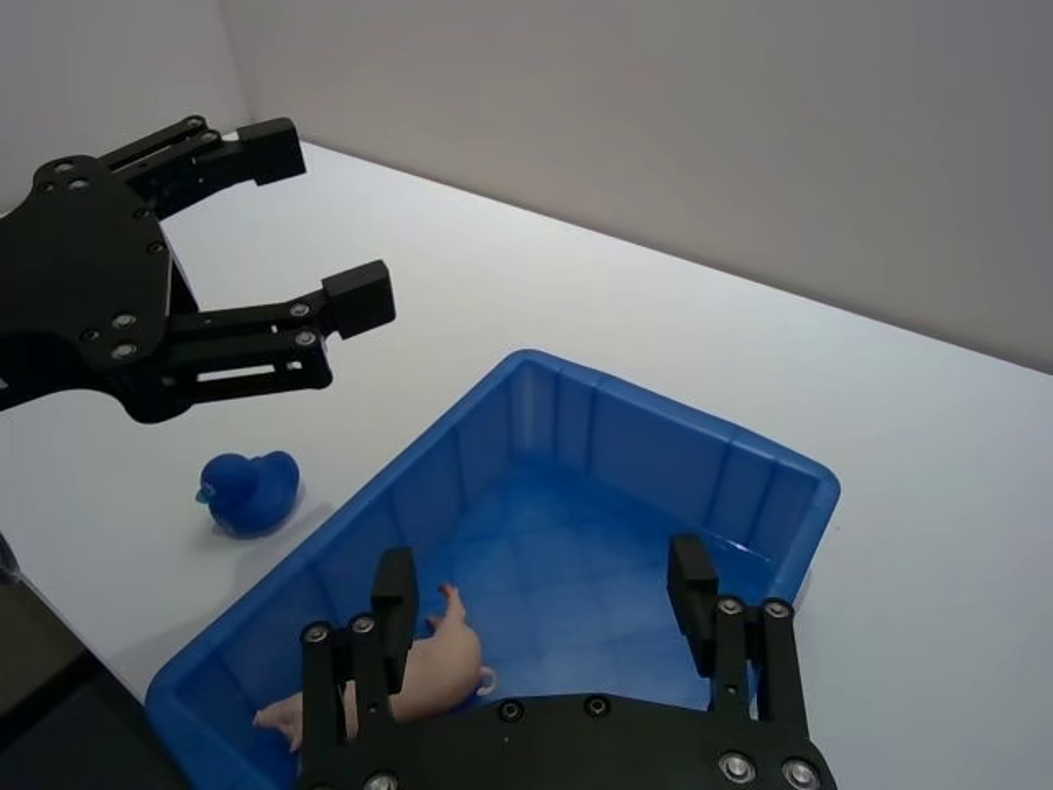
Prompt: Is it the ribbed box or the pink animal doll @ (x=431, y=675) that's closer to the camera?
Response: The pink animal doll.

Prompt: For a two-finger grasp, how wide is the blue duck doll @ (x=252, y=491)?
Response: 5.2cm.

